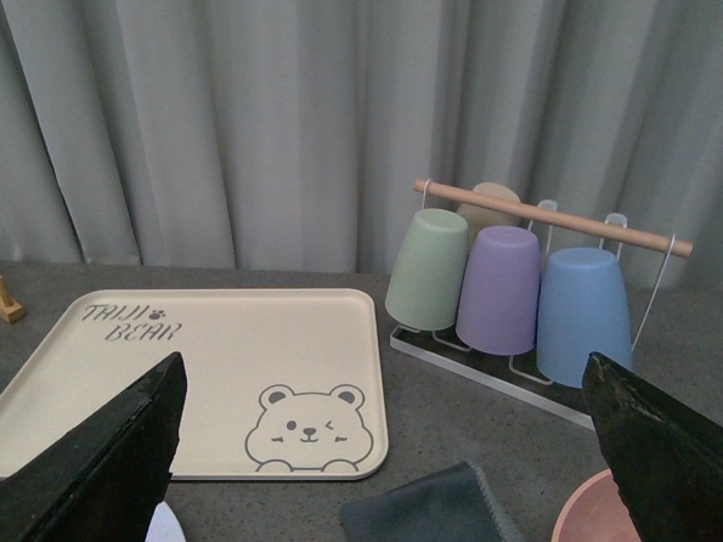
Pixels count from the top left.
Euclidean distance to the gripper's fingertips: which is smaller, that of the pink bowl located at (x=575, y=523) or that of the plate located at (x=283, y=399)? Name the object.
the pink bowl
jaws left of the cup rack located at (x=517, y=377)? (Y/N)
Y
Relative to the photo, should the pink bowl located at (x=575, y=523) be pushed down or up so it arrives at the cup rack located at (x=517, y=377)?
up
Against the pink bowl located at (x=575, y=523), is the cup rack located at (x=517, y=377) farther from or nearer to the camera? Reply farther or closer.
farther
